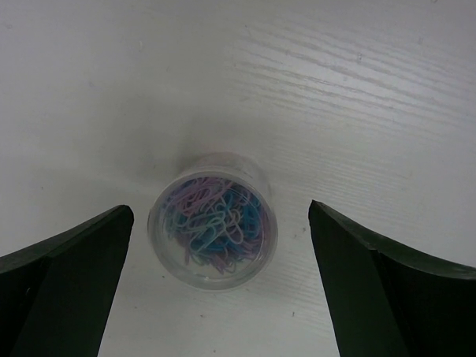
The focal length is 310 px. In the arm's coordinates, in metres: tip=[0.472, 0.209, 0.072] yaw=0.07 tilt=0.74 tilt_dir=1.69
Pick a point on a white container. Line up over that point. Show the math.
White container: pixel (212, 223)
Spot straight below the gripper: (219, 210)
Gap right in the picture ~ -0.002 m
Gap up in the picture ~ -0.005 m
Picture right, in the arm's axes = (cos(yaw), sin(yaw)) = (cos(0.07), sin(0.07)) = (0.998, 0.070)
Picture up, in the arm's axes = (-sin(yaw), cos(yaw)) = (-0.070, 0.998)
Move = gap right * picture right + gap up * picture up = -0.002 * (0.998, 0.070) + (-0.005) * (-0.070, 0.998) = (-0.002, -0.005) m
New position = tip + move = (0.472, 0.209) + (-0.002, -0.005) = (0.470, 0.204) m
Distance to move = sqrt((-0.002)**2 + (-0.005)**2) = 0.005 m
Already lined up (within 0.02 m)? 0.005 < 0.02, so yes
